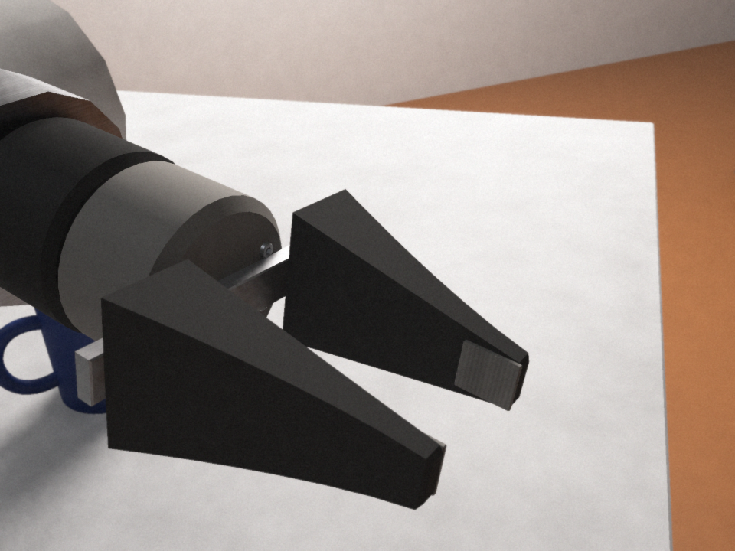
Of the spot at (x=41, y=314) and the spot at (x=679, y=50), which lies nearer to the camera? the spot at (x=41, y=314)
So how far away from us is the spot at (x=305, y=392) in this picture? 0.176 metres
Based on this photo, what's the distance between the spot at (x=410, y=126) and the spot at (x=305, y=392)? 0.833 metres
